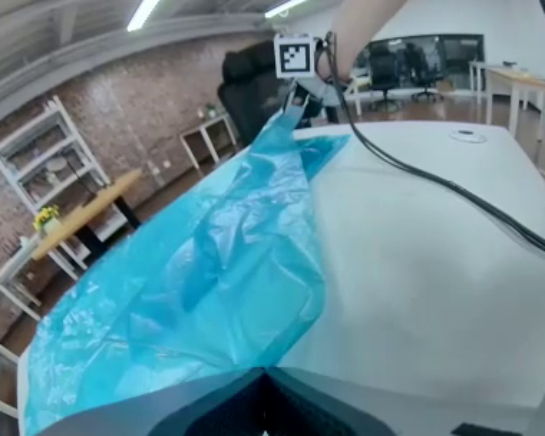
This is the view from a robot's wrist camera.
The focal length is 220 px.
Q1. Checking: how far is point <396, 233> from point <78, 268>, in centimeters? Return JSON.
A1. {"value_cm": 350.2}

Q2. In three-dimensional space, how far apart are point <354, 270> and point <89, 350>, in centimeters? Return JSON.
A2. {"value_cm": 29.4}

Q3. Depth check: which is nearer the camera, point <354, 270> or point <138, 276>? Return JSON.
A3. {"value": "point <354, 270>"}

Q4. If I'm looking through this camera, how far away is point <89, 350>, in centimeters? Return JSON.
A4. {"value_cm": 16.7}

